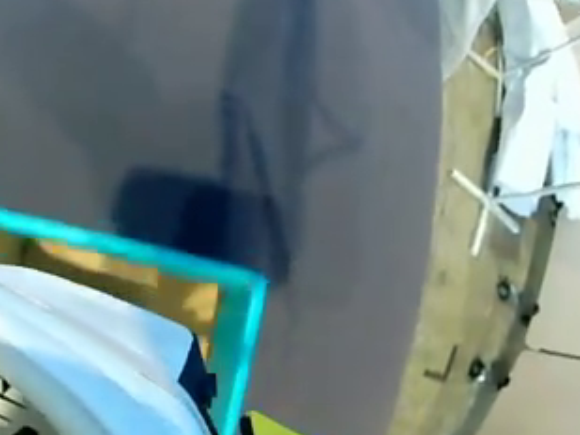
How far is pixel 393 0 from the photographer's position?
20.52 inches

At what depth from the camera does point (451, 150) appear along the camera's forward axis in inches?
57.88

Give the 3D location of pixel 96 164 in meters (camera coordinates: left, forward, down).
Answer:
(0.195, 0.371, -0.059)

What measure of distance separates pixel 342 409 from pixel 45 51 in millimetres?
540

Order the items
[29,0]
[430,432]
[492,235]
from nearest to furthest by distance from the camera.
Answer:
[29,0] < [430,432] < [492,235]

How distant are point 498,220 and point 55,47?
1633 millimetres

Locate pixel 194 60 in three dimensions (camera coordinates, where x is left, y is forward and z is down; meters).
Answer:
(0.101, 0.417, -0.180)

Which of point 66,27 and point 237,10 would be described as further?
point 237,10

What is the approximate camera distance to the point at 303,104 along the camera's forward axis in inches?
17.64

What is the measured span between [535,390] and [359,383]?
47.16 inches

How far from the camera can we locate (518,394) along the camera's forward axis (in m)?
1.22

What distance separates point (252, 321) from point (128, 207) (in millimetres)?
198

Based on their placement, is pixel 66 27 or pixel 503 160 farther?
pixel 503 160

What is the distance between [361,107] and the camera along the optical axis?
471 millimetres

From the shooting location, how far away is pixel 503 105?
5.098ft

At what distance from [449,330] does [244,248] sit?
1.23 m

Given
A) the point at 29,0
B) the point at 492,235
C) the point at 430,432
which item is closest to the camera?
the point at 29,0

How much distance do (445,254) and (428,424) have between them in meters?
0.64

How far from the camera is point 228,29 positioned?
435mm

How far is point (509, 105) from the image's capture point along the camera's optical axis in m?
1.51

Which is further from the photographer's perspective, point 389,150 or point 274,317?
point 389,150

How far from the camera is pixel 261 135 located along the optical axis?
0.43 metres

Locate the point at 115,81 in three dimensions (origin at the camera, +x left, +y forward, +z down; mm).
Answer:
(183, 388, -155)
